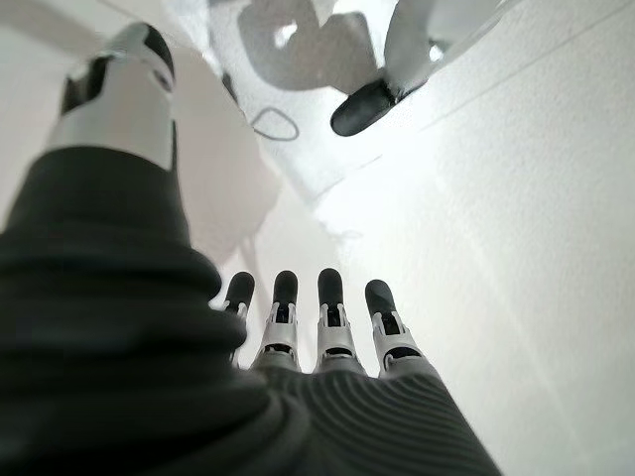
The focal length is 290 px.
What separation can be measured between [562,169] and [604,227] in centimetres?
15.9

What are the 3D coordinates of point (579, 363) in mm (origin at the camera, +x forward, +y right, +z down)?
(683, 675, 287)

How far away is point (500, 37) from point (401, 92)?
18.8 centimetres

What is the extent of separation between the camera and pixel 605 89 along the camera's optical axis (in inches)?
19.34

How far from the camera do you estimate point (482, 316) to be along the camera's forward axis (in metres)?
0.663

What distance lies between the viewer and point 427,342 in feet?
2.296

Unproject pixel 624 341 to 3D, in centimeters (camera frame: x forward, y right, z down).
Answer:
(65.3, 75.9, 23.0)

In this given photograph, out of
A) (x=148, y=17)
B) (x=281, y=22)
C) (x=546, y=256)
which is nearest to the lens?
(x=148, y=17)

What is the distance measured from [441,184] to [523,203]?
16.3 centimetres

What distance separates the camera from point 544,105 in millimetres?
510

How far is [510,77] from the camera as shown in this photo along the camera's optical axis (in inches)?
19.68

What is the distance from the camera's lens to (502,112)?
519 millimetres

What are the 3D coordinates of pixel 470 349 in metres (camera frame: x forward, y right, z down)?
(0.697, 0.419, 0.255)

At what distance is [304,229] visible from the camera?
1.387 ft

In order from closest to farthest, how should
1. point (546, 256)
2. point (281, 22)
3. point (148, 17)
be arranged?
point (148, 17)
point (281, 22)
point (546, 256)

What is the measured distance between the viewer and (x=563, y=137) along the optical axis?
20.65 inches

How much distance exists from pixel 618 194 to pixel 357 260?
50.4 cm

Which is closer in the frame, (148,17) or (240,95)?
(148,17)

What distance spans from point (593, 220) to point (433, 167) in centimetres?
33.8

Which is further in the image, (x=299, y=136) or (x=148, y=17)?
(x=299, y=136)

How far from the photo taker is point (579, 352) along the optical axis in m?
0.673

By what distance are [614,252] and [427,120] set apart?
1.567 feet

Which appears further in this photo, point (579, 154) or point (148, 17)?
point (579, 154)
